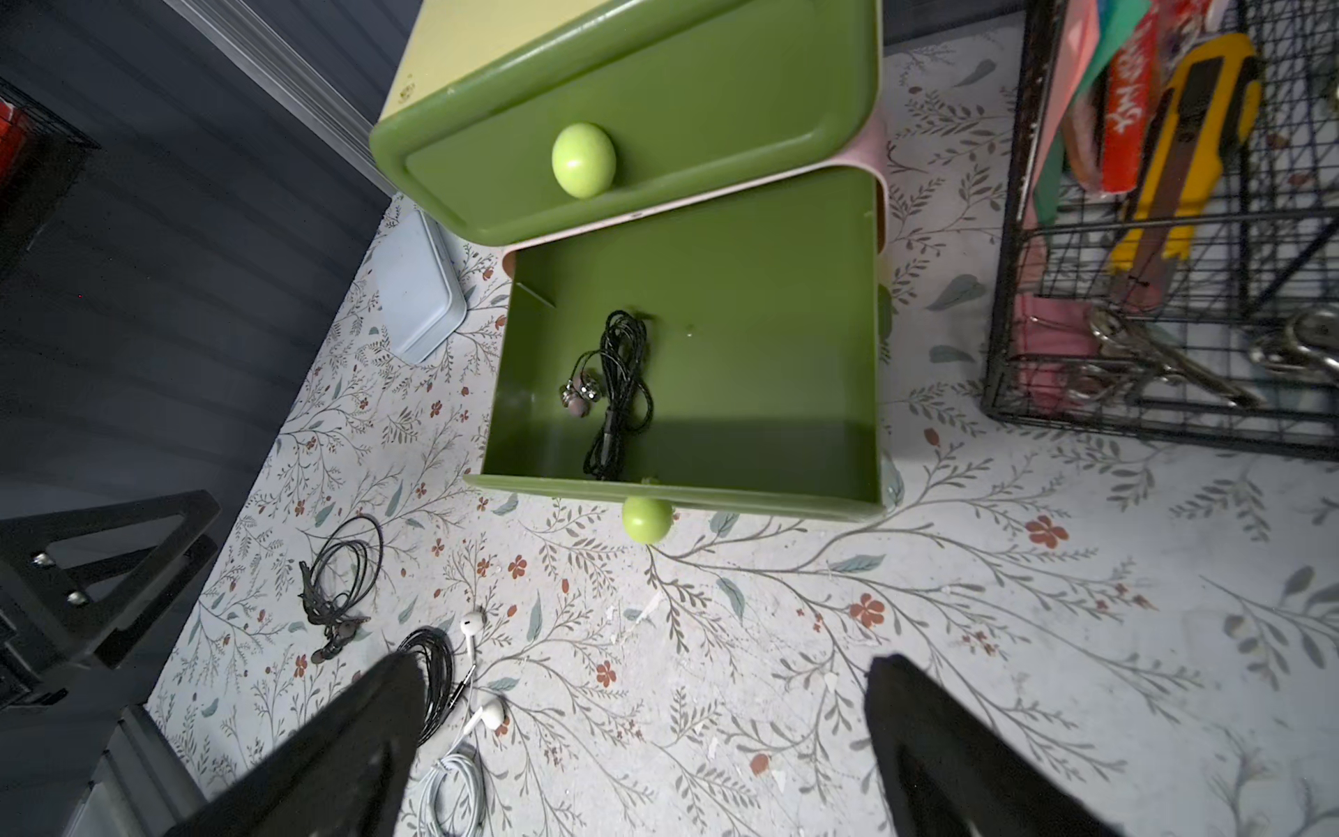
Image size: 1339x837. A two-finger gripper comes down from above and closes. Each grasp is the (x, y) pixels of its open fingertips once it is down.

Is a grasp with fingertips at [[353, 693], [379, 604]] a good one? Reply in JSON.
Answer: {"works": false, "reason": "misses"}

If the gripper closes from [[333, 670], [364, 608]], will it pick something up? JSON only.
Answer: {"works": false, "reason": "slips"}

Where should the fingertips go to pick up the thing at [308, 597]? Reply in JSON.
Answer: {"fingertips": [[319, 671], [359, 566]]}

